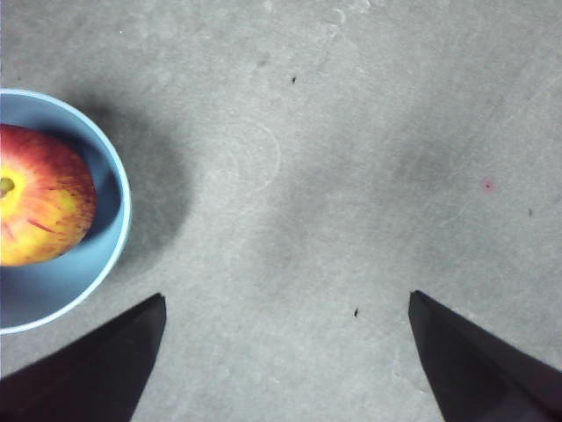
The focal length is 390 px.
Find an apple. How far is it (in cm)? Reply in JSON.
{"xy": [47, 191], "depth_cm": 18.8}
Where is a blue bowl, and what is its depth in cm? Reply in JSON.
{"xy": [38, 292], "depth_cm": 21.9}
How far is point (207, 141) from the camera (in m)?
0.27
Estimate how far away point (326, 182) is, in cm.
27.5
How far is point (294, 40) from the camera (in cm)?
28.1
